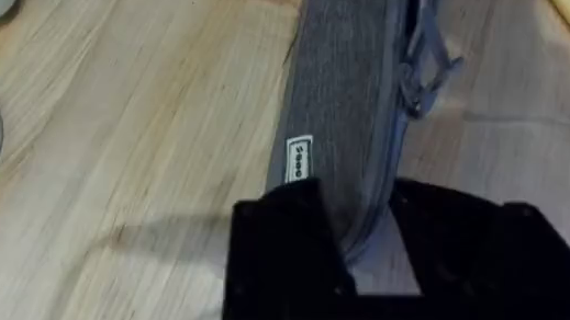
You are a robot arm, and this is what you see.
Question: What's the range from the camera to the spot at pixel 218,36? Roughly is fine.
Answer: Roughly 30 cm

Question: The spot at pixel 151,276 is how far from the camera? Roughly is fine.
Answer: Roughly 25 cm

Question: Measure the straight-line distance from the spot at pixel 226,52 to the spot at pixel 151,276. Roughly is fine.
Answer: Roughly 17 cm

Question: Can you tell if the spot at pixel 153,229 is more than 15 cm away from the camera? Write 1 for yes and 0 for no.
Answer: 1

